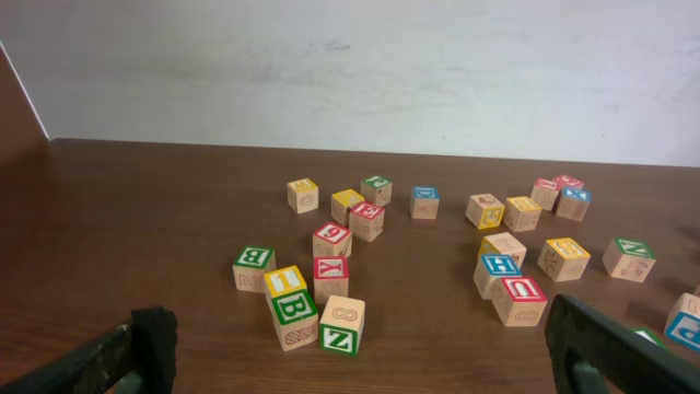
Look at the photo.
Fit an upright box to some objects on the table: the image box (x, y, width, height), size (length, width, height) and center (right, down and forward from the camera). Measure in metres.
- wooden alphabet block: [320, 296, 45, 60], [0.031, 0.030, 0.032], [-0.005, 0.104, 0.283] m

